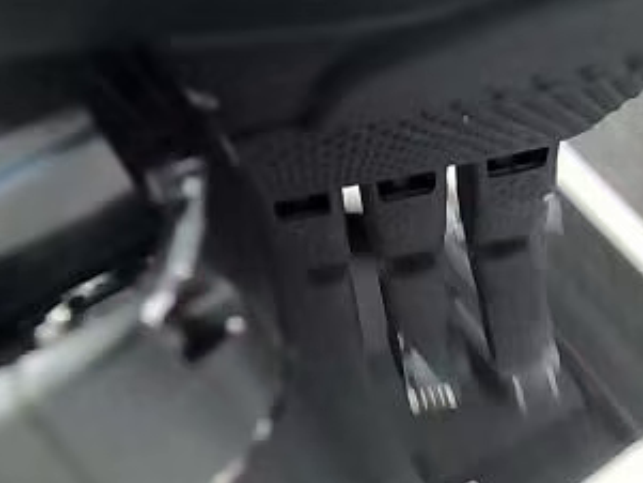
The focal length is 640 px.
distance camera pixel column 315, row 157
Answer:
It's about 8.5 centimeters away.
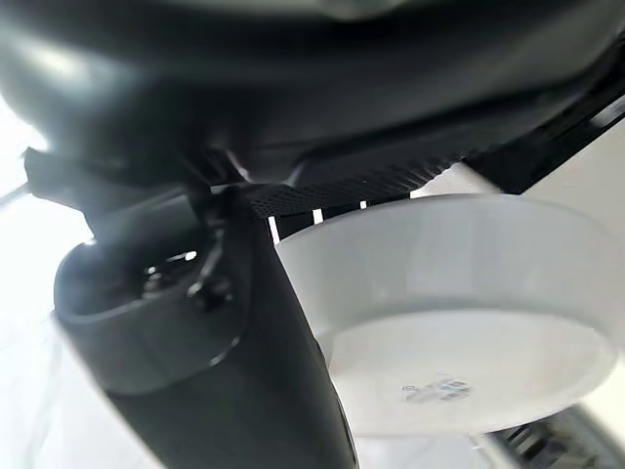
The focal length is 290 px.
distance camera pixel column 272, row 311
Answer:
It's about 6.3 centimeters away.
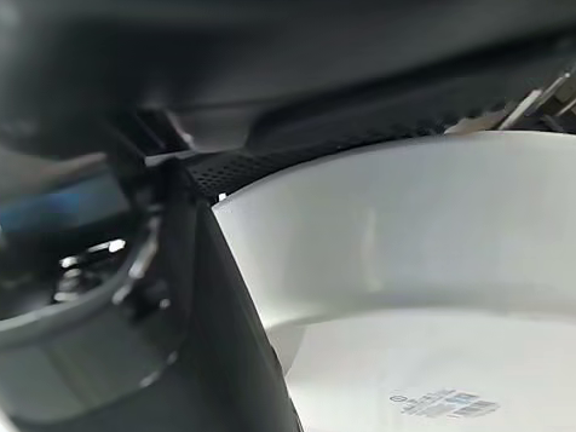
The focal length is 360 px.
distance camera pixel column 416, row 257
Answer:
It's about 8.9 centimeters away.
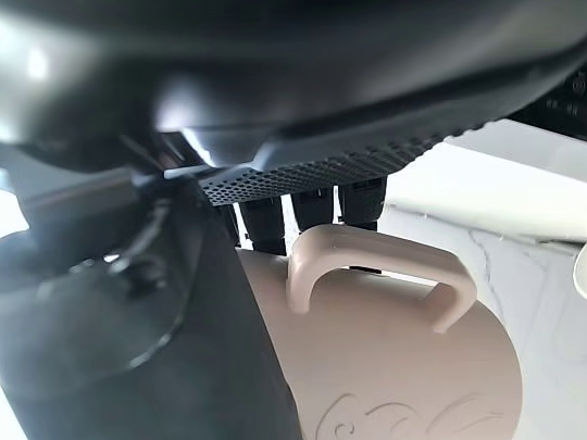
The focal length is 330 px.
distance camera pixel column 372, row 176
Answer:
It's about 8.9 centimeters away.
